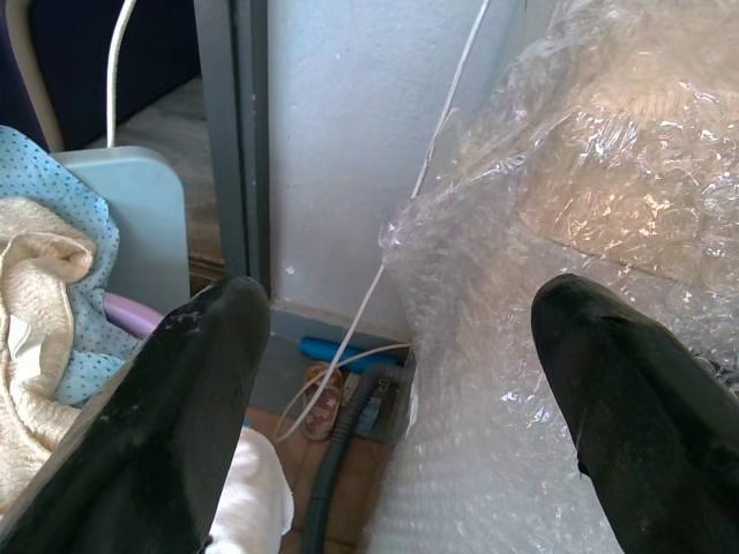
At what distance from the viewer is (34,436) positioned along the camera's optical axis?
233mm

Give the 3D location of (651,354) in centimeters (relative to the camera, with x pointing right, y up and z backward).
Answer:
(4.0, -1.2, -6.9)

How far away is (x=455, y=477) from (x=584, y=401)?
0.141 meters

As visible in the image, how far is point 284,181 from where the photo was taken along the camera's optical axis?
0.830m

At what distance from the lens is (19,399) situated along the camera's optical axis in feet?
0.799

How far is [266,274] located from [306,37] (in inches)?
17.86

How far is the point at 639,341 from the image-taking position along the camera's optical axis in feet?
0.235

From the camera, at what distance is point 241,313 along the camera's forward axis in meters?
0.088

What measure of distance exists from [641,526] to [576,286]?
1.68 inches

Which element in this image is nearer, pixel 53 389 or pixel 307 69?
pixel 53 389

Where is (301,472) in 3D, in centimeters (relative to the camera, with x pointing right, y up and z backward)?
(-12.9, -34.2, -81.3)

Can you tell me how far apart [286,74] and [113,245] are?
0.446 meters

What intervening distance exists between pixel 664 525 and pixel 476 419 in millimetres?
122

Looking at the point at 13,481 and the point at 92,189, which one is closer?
the point at 13,481

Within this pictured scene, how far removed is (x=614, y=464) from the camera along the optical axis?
2.87 inches

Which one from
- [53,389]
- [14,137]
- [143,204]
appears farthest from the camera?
[143,204]

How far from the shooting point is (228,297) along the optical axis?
0.086 m

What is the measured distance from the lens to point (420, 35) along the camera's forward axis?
626 millimetres

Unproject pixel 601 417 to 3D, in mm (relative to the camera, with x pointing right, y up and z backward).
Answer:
(36, -23, -76)

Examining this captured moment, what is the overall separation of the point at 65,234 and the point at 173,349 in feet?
1.118

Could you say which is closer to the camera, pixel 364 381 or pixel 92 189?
pixel 92 189

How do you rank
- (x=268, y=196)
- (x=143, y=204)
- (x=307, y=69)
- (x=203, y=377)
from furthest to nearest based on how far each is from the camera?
(x=268, y=196)
(x=307, y=69)
(x=143, y=204)
(x=203, y=377)

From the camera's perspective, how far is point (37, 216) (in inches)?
13.20
